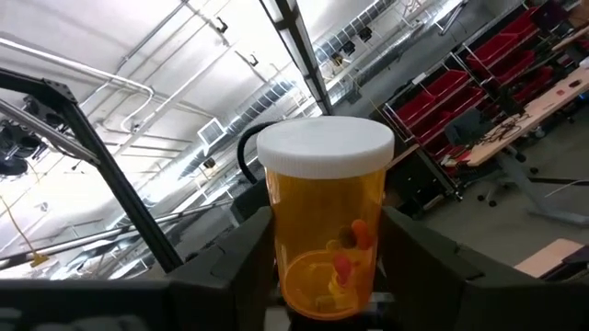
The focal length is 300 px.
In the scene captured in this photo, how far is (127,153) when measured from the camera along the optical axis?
3.582m

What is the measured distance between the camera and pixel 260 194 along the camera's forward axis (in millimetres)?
275

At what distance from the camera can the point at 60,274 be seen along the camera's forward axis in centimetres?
399.5

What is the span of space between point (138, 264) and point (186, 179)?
1.867 meters

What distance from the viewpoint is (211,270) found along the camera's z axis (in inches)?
2.40

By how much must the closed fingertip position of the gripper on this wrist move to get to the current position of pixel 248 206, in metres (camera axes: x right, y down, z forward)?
(-0.054, 0.018, 0.165)

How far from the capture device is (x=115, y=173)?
0.704 metres

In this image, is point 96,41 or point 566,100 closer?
point 566,100

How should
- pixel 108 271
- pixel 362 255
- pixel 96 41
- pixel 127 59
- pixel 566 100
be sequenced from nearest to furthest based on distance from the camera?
pixel 362 255
pixel 566 100
pixel 96 41
pixel 127 59
pixel 108 271

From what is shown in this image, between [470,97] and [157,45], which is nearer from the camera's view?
[157,45]

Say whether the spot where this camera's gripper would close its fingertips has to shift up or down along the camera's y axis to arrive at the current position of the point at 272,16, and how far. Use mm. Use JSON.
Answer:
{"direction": "up", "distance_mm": 1040}

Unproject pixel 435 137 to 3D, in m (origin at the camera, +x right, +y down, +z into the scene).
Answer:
(1.976, -0.420, 4.173)

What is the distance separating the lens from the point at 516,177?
2438mm

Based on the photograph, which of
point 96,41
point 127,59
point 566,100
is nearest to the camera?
point 566,100

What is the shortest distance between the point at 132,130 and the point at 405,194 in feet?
11.903

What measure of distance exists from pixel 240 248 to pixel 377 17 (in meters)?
4.780

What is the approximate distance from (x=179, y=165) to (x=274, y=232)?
4564 mm

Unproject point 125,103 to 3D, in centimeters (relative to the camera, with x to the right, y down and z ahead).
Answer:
(-173.0, -65.0, 300.0)

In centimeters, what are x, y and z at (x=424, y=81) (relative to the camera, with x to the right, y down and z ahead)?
(196.7, -131.0, 450.6)

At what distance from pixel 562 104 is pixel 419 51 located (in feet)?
10.145

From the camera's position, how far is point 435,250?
0.230 ft

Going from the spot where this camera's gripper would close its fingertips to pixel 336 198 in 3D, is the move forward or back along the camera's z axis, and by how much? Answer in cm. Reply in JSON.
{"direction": "back", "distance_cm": 2.3}

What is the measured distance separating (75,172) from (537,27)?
580.3cm

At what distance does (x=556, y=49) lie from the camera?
328.9 centimetres

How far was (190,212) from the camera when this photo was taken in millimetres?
5079

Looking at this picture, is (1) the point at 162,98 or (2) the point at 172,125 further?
(2) the point at 172,125

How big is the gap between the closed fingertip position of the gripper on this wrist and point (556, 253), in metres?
0.805
